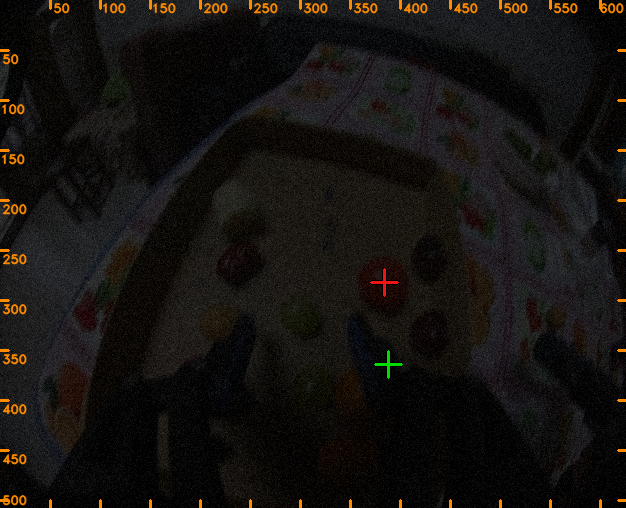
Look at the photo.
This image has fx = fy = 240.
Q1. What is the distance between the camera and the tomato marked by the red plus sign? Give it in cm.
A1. 13.6 centimeters

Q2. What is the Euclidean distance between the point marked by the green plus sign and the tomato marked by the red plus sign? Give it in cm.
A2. 6.5 centimeters

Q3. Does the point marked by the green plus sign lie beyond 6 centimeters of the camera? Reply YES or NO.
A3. YES

